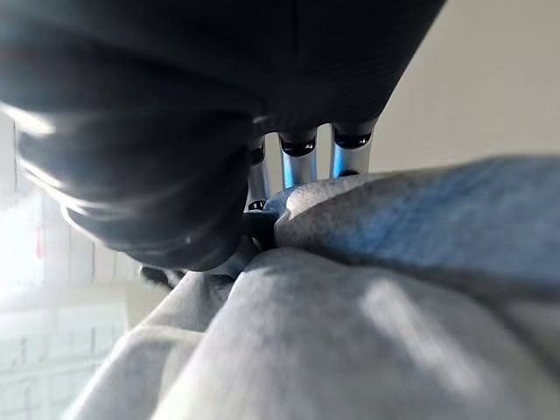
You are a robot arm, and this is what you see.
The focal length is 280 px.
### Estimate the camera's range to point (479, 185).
7.8 cm

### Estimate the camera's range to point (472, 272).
6.9 cm

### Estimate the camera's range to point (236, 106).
6.0 cm

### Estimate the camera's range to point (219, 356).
6.9 cm

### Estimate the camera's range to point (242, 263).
9.7 cm

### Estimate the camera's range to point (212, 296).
10.1 cm

